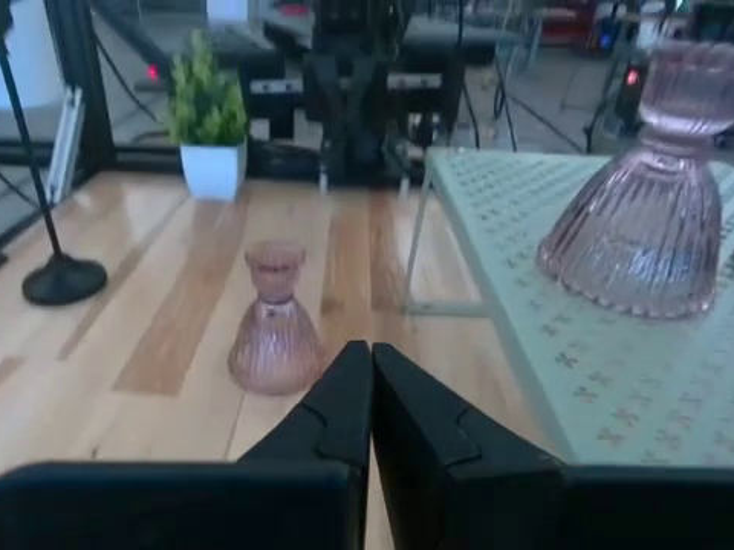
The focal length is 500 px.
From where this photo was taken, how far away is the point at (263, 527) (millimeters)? Roughly 36 millimeters
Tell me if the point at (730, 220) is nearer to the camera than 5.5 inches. No
